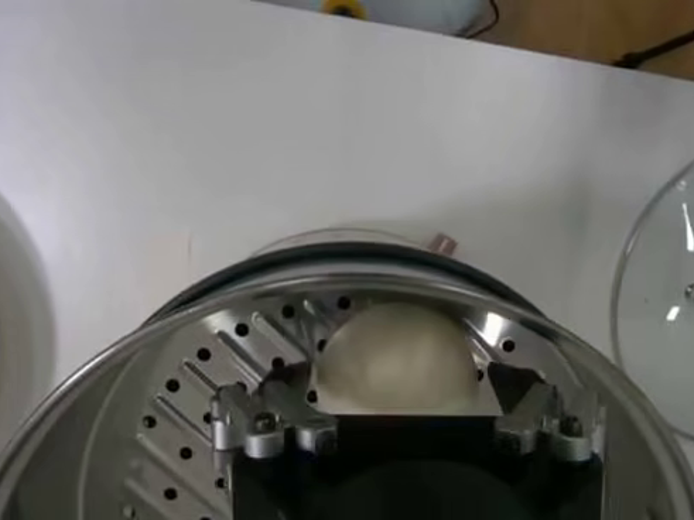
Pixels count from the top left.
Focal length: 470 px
What distance separates pixel [113, 33] from the camera? [centimetres] Just the number.
=> 35
I need to know if pixel [477, 113] is closer than 80 centimetres to the camera.
=> Yes
Please determine how far apart pixel [406, 38] and pixel [477, 113] are. [centimetres] Just the number.
=> 8
is pixel [6, 279] nearer to camera compared to pixel [211, 369]
=> No
